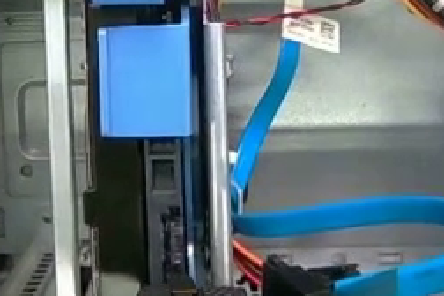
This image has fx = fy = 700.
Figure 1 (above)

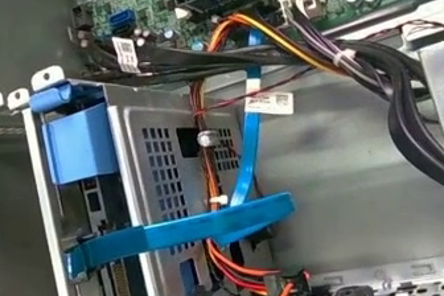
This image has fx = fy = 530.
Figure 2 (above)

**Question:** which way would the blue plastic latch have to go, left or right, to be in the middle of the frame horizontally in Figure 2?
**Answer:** Right

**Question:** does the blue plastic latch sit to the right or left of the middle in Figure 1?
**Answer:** Left

